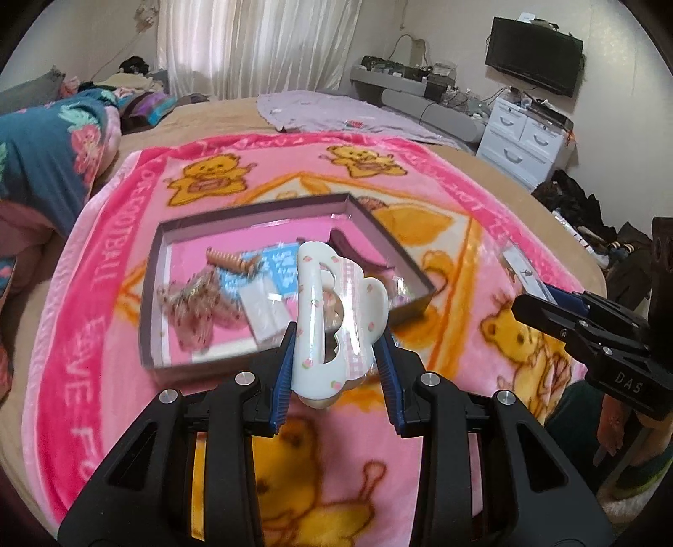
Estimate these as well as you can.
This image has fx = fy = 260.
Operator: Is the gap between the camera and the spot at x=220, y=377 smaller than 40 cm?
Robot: yes
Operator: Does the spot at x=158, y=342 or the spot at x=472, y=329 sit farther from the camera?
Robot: spot at x=472, y=329
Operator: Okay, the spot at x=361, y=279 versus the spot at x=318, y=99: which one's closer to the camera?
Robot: spot at x=361, y=279
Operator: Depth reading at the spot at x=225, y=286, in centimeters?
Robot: 28.2
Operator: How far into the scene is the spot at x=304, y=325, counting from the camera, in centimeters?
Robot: 10.1
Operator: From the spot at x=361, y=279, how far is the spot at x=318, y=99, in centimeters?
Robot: 160.1
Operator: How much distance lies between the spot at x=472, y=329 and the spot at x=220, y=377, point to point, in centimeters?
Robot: 28.5
